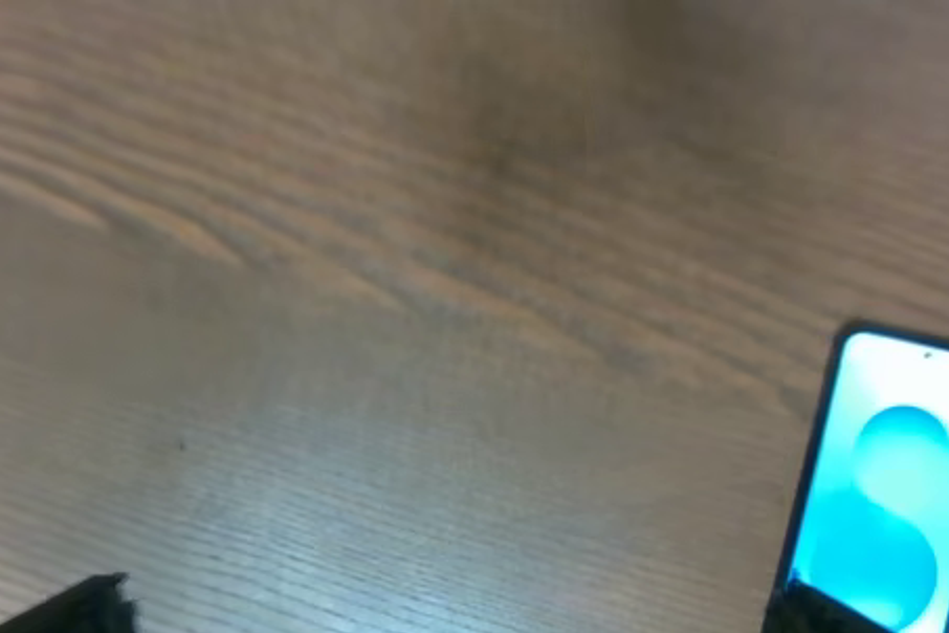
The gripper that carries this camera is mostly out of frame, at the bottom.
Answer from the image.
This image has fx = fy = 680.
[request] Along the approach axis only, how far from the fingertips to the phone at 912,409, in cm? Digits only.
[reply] 18.4
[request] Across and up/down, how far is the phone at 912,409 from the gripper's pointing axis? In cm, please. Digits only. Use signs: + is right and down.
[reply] [+19.7, +6.8]
